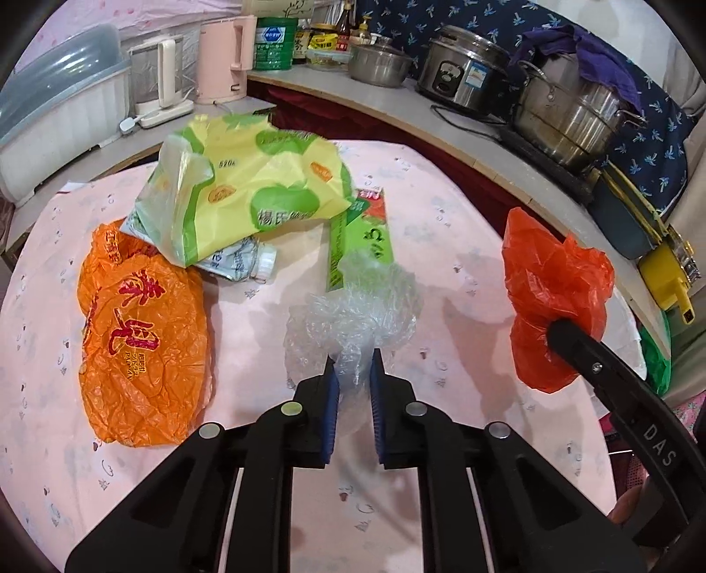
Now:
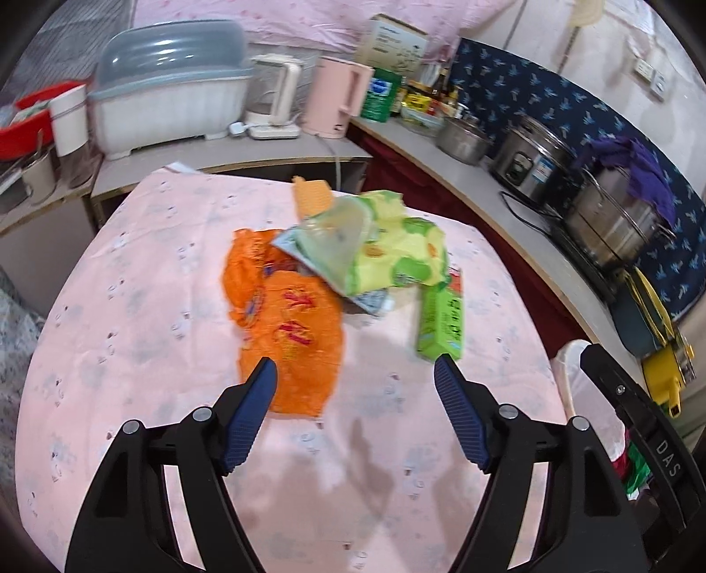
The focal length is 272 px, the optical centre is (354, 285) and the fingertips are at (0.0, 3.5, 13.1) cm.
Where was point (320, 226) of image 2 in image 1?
[157, 188]
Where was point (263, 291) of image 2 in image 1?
[98, 292]
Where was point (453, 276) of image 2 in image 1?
[372, 200]
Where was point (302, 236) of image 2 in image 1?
[141, 208]
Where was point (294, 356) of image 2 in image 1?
[142, 367]
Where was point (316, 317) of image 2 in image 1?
[162, 306]
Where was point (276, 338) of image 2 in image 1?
[113, 350]
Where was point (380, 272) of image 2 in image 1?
[232, 217]
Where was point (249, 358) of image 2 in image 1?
[88, 384]
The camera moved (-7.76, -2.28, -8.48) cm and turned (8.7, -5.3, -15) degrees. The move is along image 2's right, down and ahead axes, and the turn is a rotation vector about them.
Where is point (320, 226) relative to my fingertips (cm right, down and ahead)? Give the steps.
In image 1: (157, 188)
Lens distortion: too large to triangulate
Depth ≈ 25.4 cm
Right of the camera ≈ -3.2 cm
Down from the camera ≈ -5.7 cm
From the fingertips = (right, down, depth) − fingertips = (-3.2, -5.7, 25.4) − (0.0, 3.5, 13.1) = (-3.2, -9.2, 12.3) cm
Is that point where the fingertips would close? no
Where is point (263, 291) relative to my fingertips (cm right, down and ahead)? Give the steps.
In image 1: (98, 292)
Lens distortion: too large to triangulate
Depth ≈ 21.9 cm
Right of the camera ≈ -7.6 cm
Down from the camera ≈ 0.4 cm
From the fingertips = (right, down, depth) − fingertips = (-7.6, 0.4, 21.9) − (0.0, 3.5, 13.1) = (-7.6, -3.1, 8.8) cm
Is that point where the fingertips would close? no
